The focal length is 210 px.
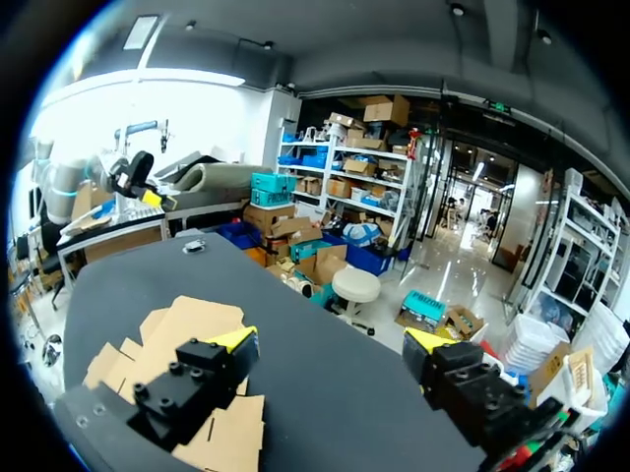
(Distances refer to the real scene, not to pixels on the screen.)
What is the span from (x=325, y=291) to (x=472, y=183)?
222.76 inches

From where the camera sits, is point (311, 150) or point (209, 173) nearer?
point (209, 173)

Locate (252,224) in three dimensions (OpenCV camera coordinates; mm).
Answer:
(-792, -284, 2032)

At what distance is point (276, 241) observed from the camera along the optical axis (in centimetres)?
199.5

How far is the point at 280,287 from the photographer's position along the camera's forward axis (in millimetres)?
562

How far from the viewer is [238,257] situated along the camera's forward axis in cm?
68.0

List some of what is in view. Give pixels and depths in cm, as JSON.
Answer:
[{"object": "flat box", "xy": [181, 324], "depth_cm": 34.6}]

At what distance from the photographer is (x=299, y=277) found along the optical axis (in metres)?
1.619

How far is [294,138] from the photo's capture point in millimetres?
3283

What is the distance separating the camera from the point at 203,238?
768 mm

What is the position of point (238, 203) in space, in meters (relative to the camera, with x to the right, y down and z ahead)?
(-1.031, -0.561, 2.160)

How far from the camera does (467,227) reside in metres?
5.039

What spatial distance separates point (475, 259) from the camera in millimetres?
3741

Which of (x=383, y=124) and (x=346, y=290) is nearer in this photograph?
(x=346, y=290)

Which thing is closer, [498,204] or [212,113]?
[212,113]

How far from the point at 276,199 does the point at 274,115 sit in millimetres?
2192

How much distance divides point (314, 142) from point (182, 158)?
6.768 ft

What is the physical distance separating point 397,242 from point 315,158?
5.787ft
